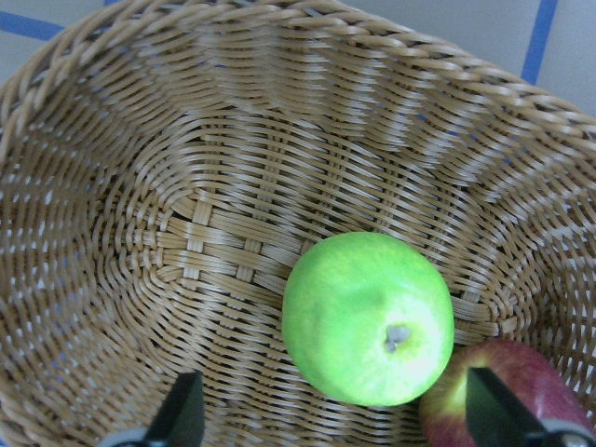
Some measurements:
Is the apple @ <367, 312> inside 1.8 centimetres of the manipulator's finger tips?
no
